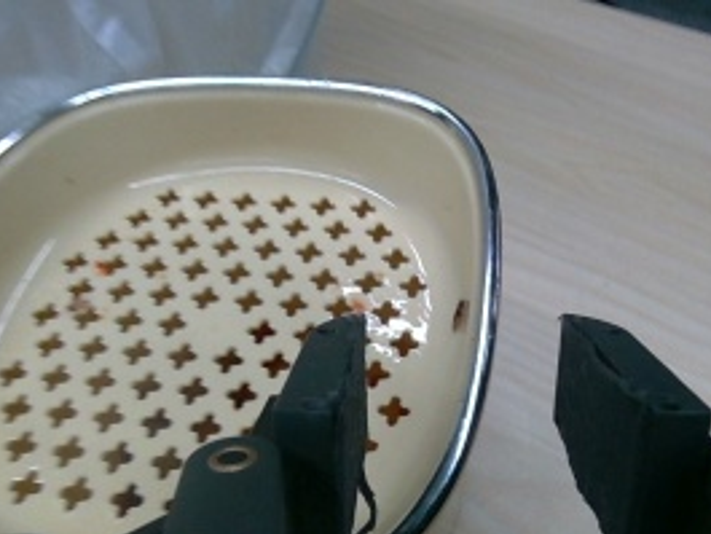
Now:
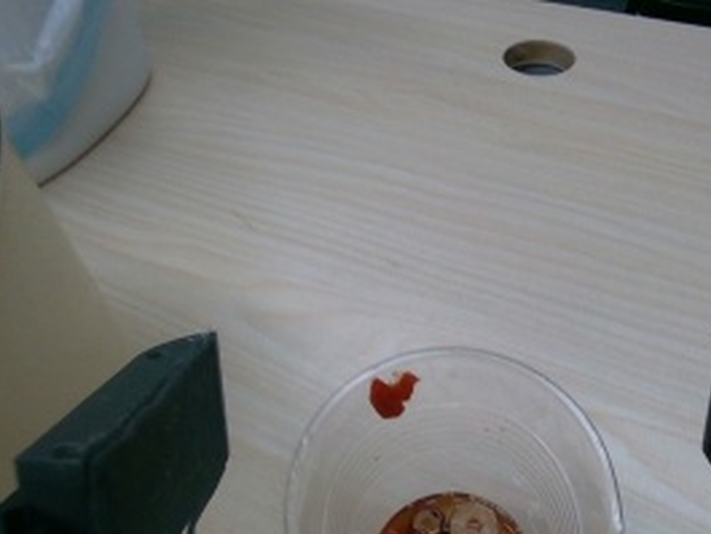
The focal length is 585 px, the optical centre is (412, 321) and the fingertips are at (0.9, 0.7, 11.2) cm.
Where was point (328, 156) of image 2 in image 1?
[538, 254]
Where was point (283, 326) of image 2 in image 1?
[501, 496]
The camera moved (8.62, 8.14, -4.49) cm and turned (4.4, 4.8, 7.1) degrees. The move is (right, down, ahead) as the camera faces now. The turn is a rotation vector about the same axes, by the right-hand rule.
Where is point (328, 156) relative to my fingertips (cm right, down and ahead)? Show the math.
Match in image 1: (538, 254)
Lens distortion: small
Corrected for the turn = (538, 254) rotated by (-4.4, -4.8, -7.1) degrees = (481, 288)
Shift in x = 481 − 328 = 153 px
Pixels from centre = 481 − 412 = 69 px
Depth = (focal length × move right − pixels from centre × move ahead) / shift = (585 × 8.62 − 69 × (-4.49)) / 153 = (5042.7 − (-309.81)) / 153 = 5352.51 / 153 = 35.0 cm
Right of the camera = (x − centre x) × depth / focal length = (328 − 412) × 35.0 / 585 = -5.0 cm
Down from the camera = (y − centre y) × depth / focal length = (156 − 321) × 35.0 / 585 = -9.9 cm
Offset = (right, down, depth) − fingertips = (-5.0, -9.9, 35.0) − (0.9, 0.7, 11.2) = (-5.9, -10.6, 23.8) cm
If I closed now, would that point be between the fingertips? no
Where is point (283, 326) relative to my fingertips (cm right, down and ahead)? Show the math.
Match in image 1: (501, 496)
Lens distortion: small
Corrected for the turn = (501, 496) rotated by (-4.4, -4.8, -7.1) degrees = (477, 534)
Shift in y = 534 − 326 = 208 px
Pixels from centre = 534 − 321 = 213 px
Depth = (focal length × move down − pixels from centre × move ahead) / shift = (585 × 8.14 − 213 × (-4.49)) / 208 = (4761.9 − (-956.37)) / 208 = 5718.27 / 208 = 27.5 cm
Right of the camera = (x − centre x) × depth / focal length = (283 − 412) × 27.5 / 585 = -6.1 cm
Down from the camera = (y − centre y) × depth / focal length = (326 − 321) × 27.5 / 585 = 0.2 cm
Offset = (right, down, depth) − fingertips = (-6.1, 0.2, 27.5) − (0.9, 0.7, 11.2) = (-7.0, -0.5, 16.3) cm
If I closed now, would that point be between the fingertips? no
